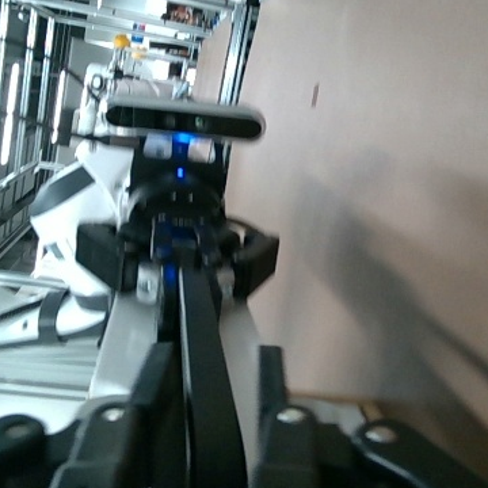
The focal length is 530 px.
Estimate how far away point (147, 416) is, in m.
0.122
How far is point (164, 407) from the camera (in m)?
0.138
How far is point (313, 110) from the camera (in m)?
0.665
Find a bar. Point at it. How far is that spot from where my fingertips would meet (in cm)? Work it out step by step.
Where the fingertips would meet: pixel (216, 376), depth ≈ 16.4 cm
Bar: pixel (206, 408), depth ≈ 13.1 cm
Forward = object depth - fingertip depth = 13.1 - 16.4 = -3.3 cm
Right of the fingertips ≈ 0.0 cm
Down from the fingertips ≈ -0.4 cm
Distance = √(forward² + right² + down²) = √((-3.3)² + 0.0² + (-0.4)²) = 3.3 cm
